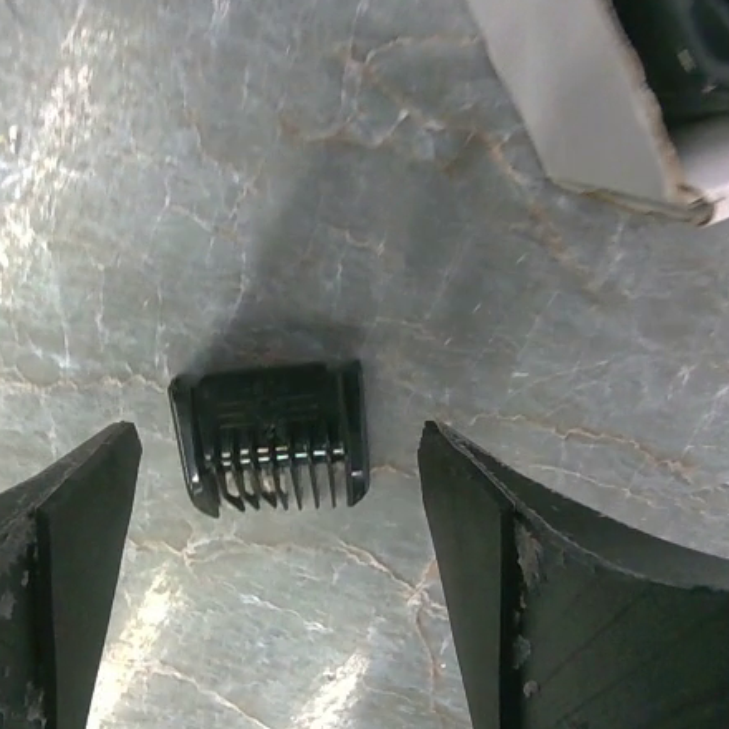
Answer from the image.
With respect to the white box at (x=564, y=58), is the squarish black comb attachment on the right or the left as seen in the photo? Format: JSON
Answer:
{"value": "left"}
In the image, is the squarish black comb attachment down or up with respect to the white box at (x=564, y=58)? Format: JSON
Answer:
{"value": "down"}
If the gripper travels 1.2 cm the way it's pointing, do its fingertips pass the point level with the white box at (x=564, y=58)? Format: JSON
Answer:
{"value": false}
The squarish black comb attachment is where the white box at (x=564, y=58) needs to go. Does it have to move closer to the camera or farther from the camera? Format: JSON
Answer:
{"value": "farther"}
